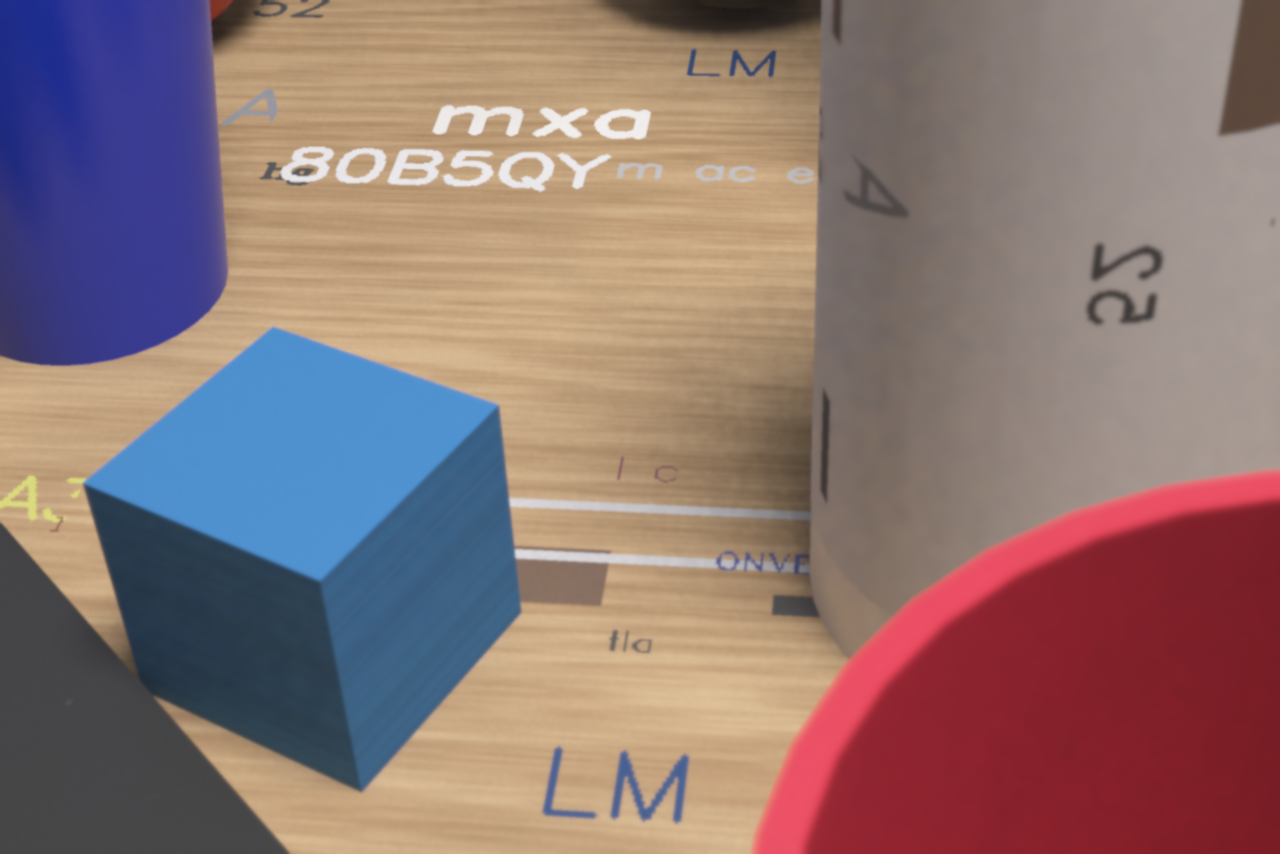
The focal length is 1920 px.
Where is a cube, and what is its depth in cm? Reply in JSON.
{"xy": [311, 551], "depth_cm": 23.8}
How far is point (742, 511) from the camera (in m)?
0.30
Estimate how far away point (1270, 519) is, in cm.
14.1
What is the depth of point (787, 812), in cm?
11.9
